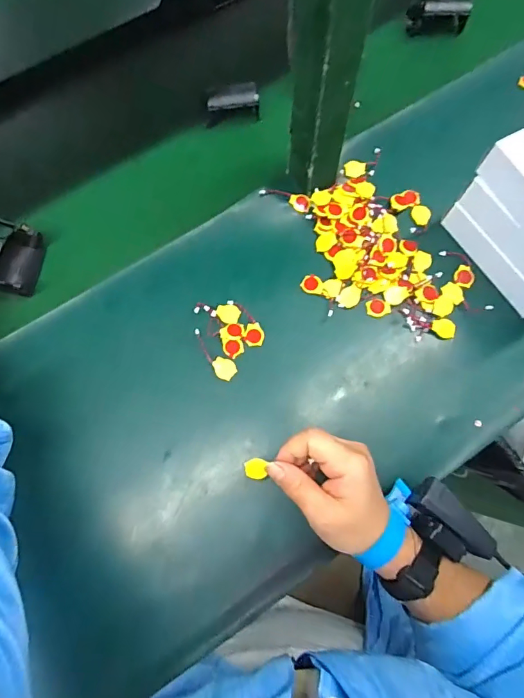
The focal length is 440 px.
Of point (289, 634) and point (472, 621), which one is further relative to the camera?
point (289, 634)

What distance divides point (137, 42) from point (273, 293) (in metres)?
0.437

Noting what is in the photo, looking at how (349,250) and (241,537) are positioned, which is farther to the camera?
(349,250)

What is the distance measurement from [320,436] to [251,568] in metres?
0.142

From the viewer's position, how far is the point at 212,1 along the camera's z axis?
0.609 m

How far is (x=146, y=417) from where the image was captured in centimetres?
44.3

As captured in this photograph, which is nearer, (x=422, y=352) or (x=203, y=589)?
(x=203, y=589)

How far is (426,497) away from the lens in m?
0.380

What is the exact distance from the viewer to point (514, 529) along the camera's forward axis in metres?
1.055

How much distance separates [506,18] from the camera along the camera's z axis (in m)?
0.593

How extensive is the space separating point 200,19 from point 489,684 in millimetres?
808

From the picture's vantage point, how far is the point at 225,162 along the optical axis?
552 mm

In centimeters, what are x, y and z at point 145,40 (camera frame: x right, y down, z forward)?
(-16.4, -43.5, 60.7)

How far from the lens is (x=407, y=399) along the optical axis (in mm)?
447

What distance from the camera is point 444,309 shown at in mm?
465

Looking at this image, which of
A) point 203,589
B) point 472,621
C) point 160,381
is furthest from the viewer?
point 160,381

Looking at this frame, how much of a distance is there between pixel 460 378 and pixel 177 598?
0.341 metres

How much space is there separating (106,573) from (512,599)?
13.42 inches

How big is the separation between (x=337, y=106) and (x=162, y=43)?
0.379 metres

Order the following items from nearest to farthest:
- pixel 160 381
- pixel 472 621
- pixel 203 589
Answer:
pixel 472 621
pixel 203 589
pixel 160 381

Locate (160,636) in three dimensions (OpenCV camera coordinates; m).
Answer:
(-0.088, 0.248, 0.390)

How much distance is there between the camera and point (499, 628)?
1.126 ft

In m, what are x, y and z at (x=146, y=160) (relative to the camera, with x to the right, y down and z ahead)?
(-0.139, -0.226, 0.521)
